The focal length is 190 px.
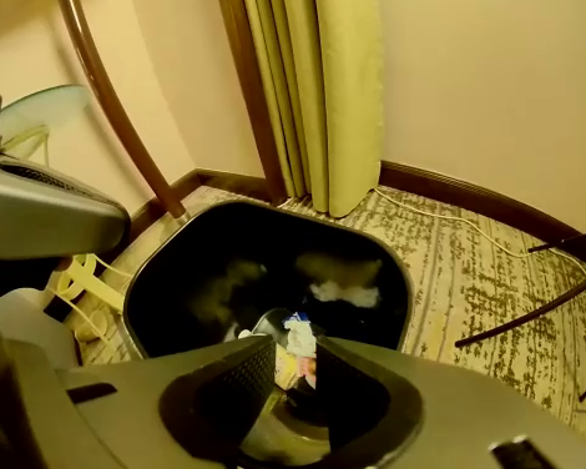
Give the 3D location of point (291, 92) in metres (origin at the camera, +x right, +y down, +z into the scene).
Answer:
(-0.008, -0.417, 0.482)

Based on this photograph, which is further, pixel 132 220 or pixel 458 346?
pixel 132 220

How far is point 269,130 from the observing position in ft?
1.86

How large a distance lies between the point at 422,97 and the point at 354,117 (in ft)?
0.94

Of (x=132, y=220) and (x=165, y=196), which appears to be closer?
(x=165, y=196)

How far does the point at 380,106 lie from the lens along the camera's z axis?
48.4 cm

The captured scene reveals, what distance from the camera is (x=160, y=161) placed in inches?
32.04

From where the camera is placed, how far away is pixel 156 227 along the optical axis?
830 mm

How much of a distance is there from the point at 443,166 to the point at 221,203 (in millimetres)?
729

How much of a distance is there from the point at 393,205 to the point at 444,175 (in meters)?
0.23

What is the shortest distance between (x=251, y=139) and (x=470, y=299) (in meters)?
0.83

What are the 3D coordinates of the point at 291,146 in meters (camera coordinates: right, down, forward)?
(-0.008, -0.301, 0.612)

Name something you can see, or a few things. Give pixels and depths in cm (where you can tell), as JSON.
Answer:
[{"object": "bin", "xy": [186, 257], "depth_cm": 25.4}, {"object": "crumpled colourful wrapper", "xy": [298, 342]}]

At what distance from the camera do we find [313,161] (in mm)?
535

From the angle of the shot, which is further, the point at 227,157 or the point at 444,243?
the point at 227,157

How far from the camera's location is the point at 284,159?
2.121ft

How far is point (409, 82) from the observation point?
0.43 meters

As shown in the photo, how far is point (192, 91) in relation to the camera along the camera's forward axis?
0.59 m
